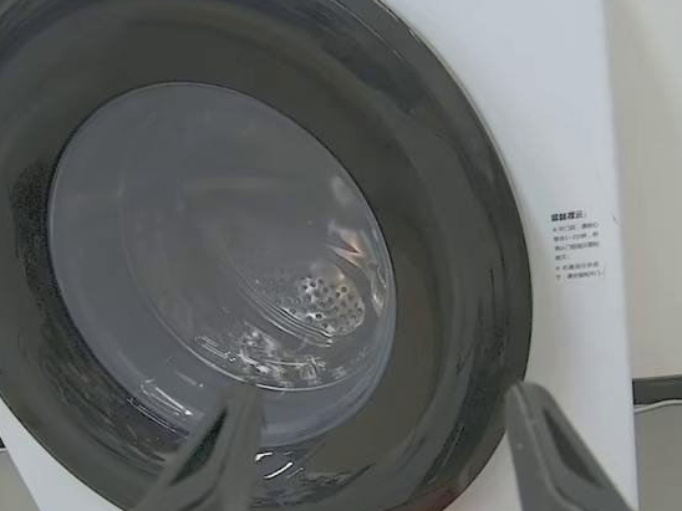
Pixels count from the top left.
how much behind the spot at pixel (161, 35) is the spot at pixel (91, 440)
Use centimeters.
About 13.8 cm
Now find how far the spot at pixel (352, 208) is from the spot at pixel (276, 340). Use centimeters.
About 15.0 cm
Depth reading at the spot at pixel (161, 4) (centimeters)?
About 40.0 cm
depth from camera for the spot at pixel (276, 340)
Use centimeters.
About 52.5 cm
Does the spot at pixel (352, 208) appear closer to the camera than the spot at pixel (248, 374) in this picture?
Yep
